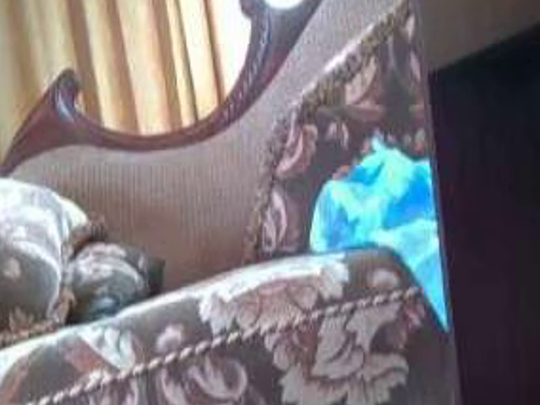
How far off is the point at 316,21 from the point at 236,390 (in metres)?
1.198

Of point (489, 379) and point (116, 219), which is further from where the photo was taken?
point (116, 219)

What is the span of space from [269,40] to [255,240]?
0.564m

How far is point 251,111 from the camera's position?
1.895 meters

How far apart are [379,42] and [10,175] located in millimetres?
1118

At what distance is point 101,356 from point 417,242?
1.664ft

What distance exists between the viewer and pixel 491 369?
58.2cm

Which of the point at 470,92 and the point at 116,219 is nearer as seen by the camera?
the point at 470,92

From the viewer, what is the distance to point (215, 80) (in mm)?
2291

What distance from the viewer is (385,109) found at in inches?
61.53

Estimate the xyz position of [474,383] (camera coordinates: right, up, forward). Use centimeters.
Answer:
(19.9, -13.2, 58.9)

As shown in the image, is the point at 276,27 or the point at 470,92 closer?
the point at 470,92

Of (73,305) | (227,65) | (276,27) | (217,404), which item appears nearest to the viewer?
(217,404)

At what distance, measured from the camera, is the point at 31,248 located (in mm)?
1221

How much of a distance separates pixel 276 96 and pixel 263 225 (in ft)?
1.436

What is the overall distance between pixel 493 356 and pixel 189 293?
610 millimetres

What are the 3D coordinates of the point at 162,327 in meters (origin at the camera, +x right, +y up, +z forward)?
(-0.166, -0.146, 0.952)

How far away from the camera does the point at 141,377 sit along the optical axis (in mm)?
907

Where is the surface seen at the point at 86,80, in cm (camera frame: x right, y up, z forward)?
(-66.2, 32.6, 227.3)

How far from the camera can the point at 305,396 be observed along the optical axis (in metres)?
0.894

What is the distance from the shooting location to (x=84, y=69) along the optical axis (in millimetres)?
2276

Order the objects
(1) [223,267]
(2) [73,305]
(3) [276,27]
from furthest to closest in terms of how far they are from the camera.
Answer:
1. (3) [276,27]
2. (1) [223,267]
3. (2) [73,305]

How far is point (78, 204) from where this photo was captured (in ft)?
5.924
